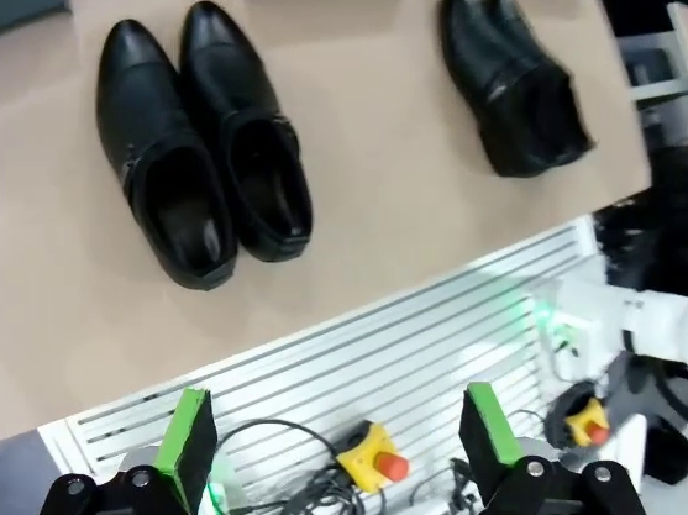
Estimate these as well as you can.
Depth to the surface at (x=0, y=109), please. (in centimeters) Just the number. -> 33.7
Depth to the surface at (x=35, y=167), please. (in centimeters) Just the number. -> 35.8
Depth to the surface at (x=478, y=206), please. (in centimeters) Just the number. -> 56.1
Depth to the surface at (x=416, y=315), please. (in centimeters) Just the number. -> 68.7
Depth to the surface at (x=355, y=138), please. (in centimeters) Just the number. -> 49.1
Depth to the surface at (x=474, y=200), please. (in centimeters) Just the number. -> 55.8
